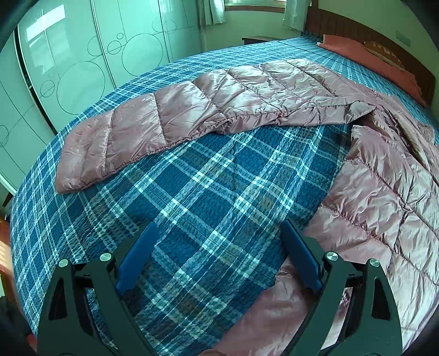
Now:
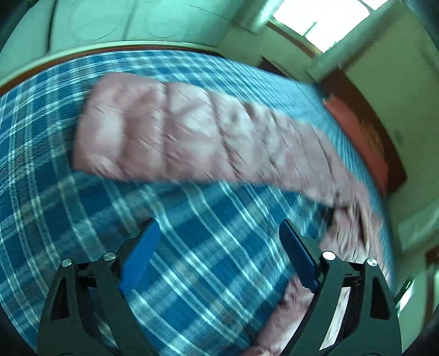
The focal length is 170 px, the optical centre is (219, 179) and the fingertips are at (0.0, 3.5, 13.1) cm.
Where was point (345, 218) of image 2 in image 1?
[368, 131]
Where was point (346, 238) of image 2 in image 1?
[382, 156]
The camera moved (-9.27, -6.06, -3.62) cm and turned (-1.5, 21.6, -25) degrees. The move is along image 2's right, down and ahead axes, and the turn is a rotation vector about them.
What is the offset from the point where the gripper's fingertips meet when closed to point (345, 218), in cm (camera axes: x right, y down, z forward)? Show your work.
Match in image 1: (368, 131)
Lens distortion: significant, but it mostly cancels in the depth
Corrected for the turn = (368, 131) rotated by (1.5, -21.6, 25) degrees = (287, 179)
Parallax in x = 287 - 345 = -58 px
Pixels from centre = 287 - 219 = 68 px
Depth = (focal length * move right - pixels from centre * move ahead) / parallax = (170 * (-9.27) - 68 * (-3.62)) / (-58) = (-1575.9 - (-246.16)) / (-58) = -1329.74 / (-58) = 22.9 cm
Right of the camera ≈ 21.7 cm
Down from the camera ≈ 6.7 cm
From the fingertips = (right, down, depth) - fingertips = (21.7, 6.7, 22.9) - (0.0, 3.5, 13.1) = (21.7, 3.2, 9.8) cm
Would closing now pinch that exact spot? no
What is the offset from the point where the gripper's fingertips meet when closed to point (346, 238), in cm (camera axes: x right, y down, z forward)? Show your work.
Match in image 1: (382, 156)
Lens distortion: too large to triangulate
Depth ≈ 20.1 cm
Right of the camera ≈ 20.1 cm
Down from the camera ≈ 9.4 cm
From the fingertips = (right, down, depth) - fingertips = (20.1, 9.4, 20.1) - (0.0, 3.5, 13.1) = (20.1, 5.9, 7.0) cm
Would closing now pinch that exact spot? no
